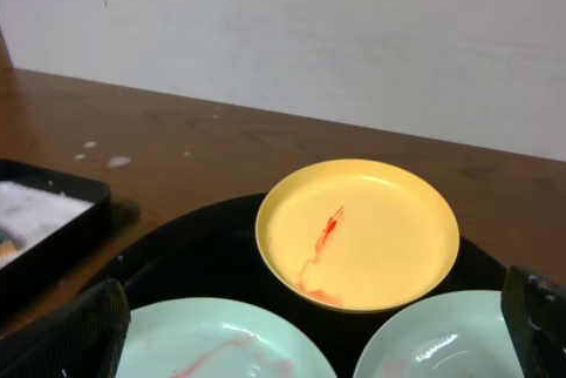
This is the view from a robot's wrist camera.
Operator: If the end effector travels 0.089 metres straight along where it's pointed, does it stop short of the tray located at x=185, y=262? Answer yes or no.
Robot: yes
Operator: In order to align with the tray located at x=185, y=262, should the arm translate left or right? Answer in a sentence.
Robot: The side of the gripper that the tray located at x=185, y=262 is on is the left.
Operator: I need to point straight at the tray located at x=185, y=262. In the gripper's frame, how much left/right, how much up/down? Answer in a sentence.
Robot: To center the tray located at x=185, y=262 on the tool axis, the gripper moves 0.107 metres to the left and 0.149 metres down.
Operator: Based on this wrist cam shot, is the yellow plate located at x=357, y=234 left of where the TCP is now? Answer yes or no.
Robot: no
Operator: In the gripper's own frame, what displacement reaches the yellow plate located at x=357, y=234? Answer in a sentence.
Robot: In the end effector's own frame, reaching the yellow plate located at x=357, y=234 takes a move of 0.049 metres to the right, 0.134 metres down and 0.225 metres forward.
